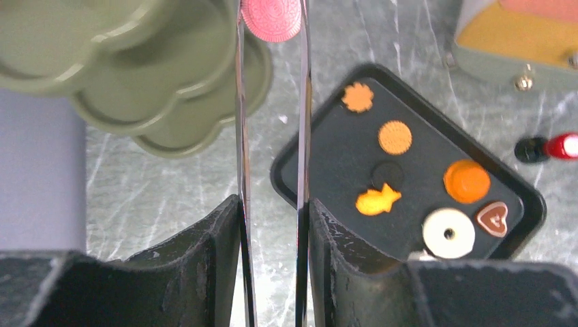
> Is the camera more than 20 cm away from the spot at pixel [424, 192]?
Yes.
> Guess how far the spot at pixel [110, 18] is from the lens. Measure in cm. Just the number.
21.0
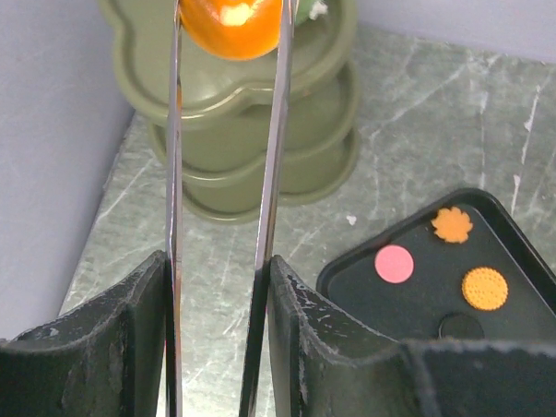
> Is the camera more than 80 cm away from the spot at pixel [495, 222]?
No.
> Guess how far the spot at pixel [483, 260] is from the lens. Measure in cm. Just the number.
49.6
